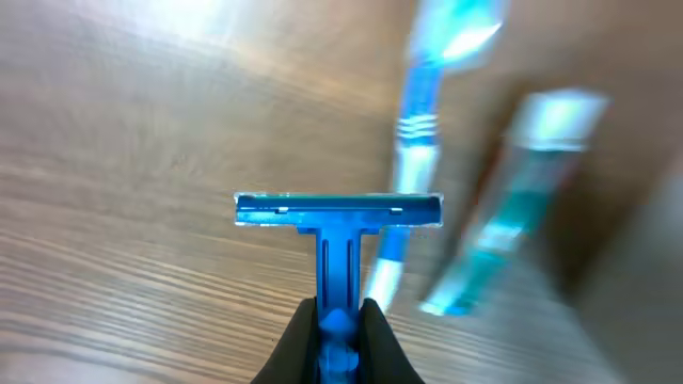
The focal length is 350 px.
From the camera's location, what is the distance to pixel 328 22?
0.157m

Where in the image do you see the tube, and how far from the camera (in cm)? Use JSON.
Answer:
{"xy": [512, 203], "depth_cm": 17.5}

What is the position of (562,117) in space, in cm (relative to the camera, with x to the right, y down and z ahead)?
(10.1, -3.4, 15.7)

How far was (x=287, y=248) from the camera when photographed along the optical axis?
210 millimetres

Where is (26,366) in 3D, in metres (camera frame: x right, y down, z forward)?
(-0.232, 0.127, 0.252)

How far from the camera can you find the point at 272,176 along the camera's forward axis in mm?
189

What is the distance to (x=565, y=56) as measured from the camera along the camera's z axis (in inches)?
6.48

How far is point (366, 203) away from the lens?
0.248ft

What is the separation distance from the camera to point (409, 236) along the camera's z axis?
0.683 feet

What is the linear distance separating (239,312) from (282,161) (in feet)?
0.374

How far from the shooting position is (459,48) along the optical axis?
16.2cm

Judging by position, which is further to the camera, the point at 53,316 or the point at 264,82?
the point at 53,316

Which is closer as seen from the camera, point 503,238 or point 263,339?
point 503,238

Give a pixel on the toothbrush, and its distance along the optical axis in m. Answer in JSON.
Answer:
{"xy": [422, 140], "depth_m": 0.182}

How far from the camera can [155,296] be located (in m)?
0.225

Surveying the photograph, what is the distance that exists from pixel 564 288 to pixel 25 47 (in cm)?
33.0

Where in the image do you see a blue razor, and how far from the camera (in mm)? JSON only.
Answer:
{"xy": [338, 218], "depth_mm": 76}

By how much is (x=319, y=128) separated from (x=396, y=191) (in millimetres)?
56

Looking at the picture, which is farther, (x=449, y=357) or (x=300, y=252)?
(x=449, y=357)

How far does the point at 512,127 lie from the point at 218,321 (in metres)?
0.220
